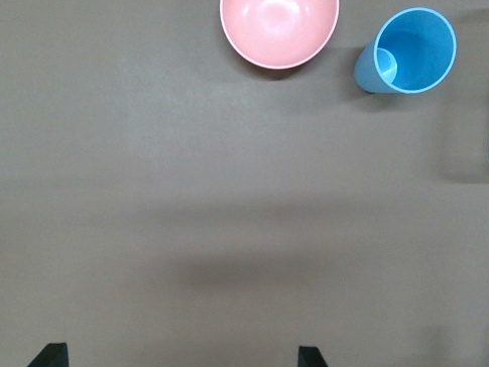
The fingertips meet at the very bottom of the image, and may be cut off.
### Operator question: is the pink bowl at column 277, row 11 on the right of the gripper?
Yes

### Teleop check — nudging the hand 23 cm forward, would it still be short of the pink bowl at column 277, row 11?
Yes

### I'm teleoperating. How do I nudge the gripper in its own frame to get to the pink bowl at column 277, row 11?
Right by 9.5 cm, up by 26.9 cm and forward by 34.7 cm

